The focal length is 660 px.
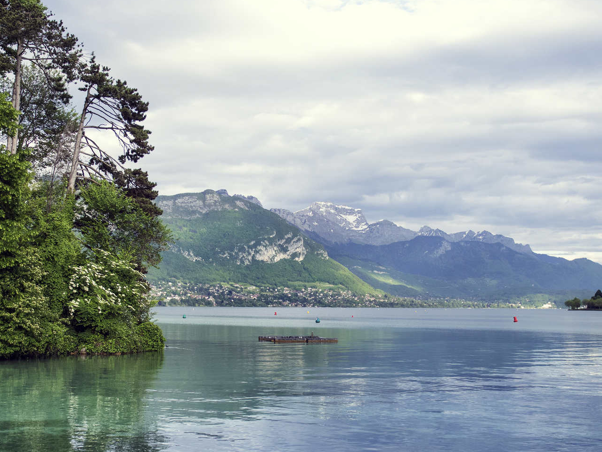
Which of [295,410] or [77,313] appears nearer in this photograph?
[295,410]

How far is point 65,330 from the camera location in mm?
46031

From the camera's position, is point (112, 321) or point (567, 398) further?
point (112, 321)

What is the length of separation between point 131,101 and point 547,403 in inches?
1677

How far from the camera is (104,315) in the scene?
167ft

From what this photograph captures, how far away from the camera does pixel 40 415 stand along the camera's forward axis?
23.6m

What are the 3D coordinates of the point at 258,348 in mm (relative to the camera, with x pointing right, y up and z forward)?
(-4404, -12536, 66678)

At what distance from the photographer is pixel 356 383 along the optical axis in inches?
1477

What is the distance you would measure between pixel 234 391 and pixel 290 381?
5.99 meters

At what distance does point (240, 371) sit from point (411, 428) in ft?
70.0

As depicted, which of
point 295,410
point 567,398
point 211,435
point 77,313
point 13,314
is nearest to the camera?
point 211,435

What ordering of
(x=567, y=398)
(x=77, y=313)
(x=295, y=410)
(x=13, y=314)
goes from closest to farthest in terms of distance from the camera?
(x=295, y=410)
(x=567, y=398)
(x=13, y=314)
(x=77, y=313)

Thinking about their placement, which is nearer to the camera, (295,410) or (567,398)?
(295,410)

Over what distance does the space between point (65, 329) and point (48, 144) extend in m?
21.7

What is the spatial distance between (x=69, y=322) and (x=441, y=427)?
113 ft

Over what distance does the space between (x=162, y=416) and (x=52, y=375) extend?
15052 mm

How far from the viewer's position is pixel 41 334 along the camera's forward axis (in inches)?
1715

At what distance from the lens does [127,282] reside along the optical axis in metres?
52.3

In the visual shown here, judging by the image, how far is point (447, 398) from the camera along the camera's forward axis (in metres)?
32.3

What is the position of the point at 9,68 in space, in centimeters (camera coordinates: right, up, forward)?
(-2182, 1174, 4871)

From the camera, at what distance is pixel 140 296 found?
176ft

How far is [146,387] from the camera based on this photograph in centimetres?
3262

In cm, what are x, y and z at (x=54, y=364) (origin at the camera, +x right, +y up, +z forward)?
(-1644, -925, 4247)
